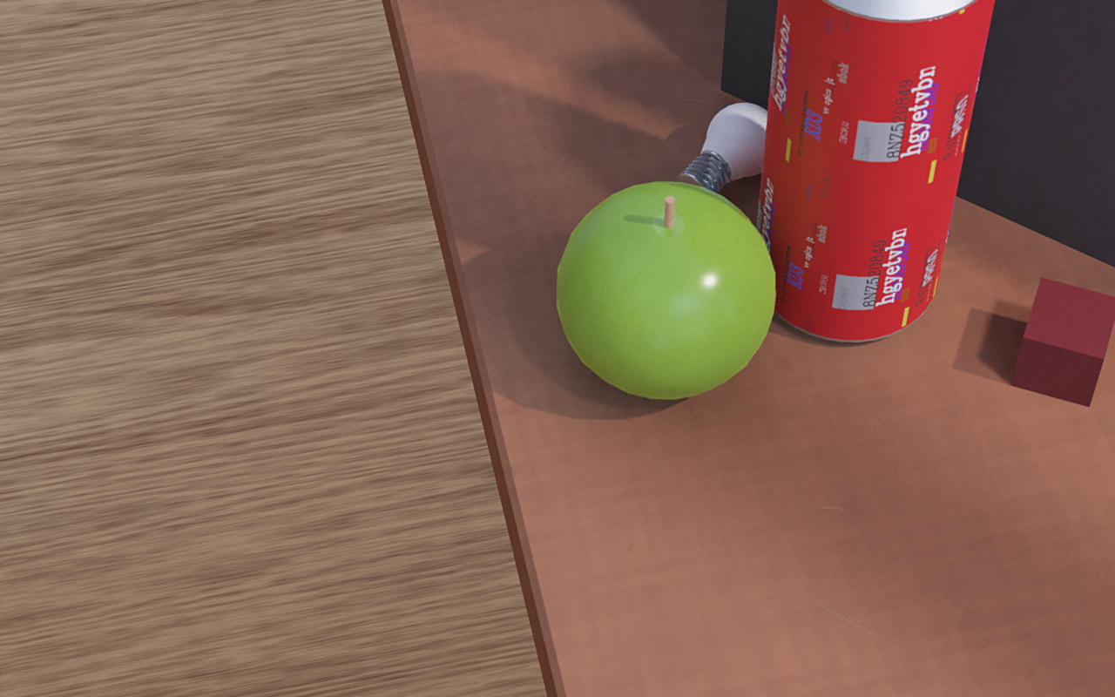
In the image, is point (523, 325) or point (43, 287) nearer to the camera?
point (523, 325)

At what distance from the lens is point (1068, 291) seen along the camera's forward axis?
0.627m

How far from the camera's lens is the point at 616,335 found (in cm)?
59.8

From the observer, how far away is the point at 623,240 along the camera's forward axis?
0.599 m

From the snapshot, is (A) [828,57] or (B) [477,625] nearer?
(A) [828,57]

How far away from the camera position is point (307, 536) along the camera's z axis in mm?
1509

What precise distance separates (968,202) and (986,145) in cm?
2.6

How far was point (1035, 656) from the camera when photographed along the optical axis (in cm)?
58.3

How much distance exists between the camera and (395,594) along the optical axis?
4.859 feet

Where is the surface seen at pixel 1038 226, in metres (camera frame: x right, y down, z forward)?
(0.141, -0.036, 0.666)

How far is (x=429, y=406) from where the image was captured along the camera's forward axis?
5.158ft

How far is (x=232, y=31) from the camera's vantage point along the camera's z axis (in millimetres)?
1793

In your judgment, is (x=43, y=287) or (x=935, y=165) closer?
(x=935, y=165)

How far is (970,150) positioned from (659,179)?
9.2 centimetres

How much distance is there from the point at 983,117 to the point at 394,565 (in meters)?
0.902

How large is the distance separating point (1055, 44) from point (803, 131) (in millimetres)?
81

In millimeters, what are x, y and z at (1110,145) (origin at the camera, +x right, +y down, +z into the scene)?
(152, -56, 627)

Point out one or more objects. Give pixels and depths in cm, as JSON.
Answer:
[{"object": "cube", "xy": [1064, 341], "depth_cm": 61.6}]
